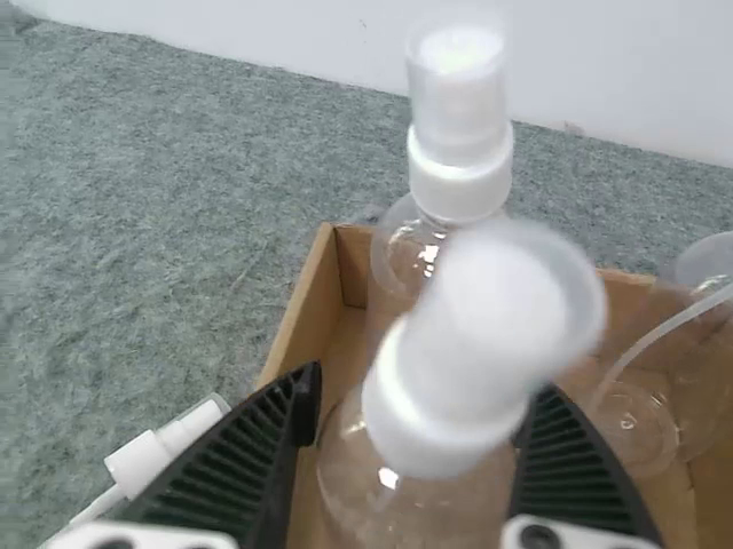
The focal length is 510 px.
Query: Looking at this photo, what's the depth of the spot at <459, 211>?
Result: ~11.5 cm
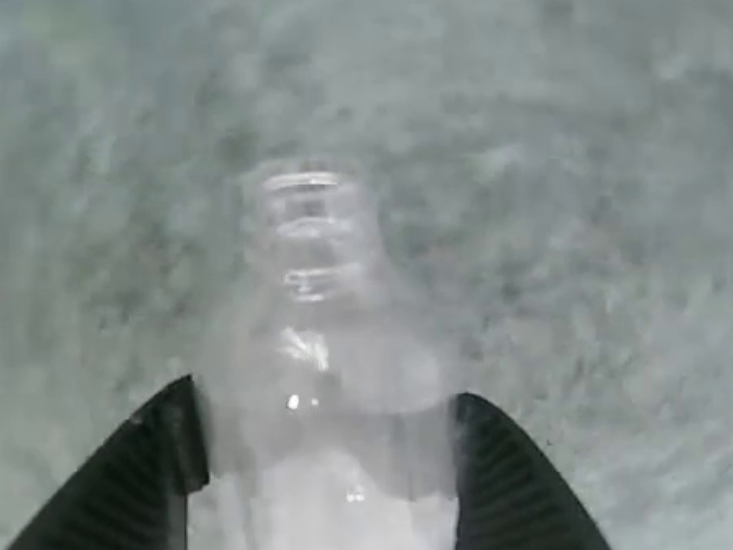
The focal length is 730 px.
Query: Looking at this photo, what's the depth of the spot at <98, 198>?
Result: ~11.7 cm
